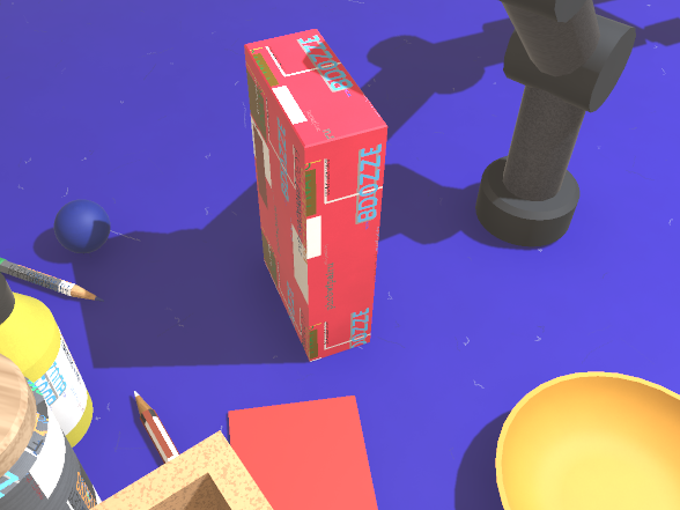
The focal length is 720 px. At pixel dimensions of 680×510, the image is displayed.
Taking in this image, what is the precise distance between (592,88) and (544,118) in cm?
4.5

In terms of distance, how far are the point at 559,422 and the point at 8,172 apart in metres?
0.45

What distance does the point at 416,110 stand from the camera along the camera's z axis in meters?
0.63

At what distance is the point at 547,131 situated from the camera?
459 millimetres

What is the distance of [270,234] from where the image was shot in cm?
46.0

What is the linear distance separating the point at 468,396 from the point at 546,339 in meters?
0.07

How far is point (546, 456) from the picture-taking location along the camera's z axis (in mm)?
411

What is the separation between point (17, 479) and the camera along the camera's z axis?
0.862ft

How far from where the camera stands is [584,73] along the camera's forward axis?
1.352 feet

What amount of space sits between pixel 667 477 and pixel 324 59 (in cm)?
29.2

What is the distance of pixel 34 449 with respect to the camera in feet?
0.88

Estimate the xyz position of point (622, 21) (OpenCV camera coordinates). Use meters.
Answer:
(0.279, -0.231, 0.725)

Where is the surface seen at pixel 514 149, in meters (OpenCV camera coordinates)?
(0.116, -0.071, 0.489)

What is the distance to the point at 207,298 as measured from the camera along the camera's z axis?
487 millimetres

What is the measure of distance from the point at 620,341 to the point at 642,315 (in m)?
0.03

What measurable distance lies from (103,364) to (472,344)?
234 mm

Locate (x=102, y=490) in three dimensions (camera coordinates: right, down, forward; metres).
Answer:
(-0.132, 0.131, 0.397)

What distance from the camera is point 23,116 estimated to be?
24.22 inches
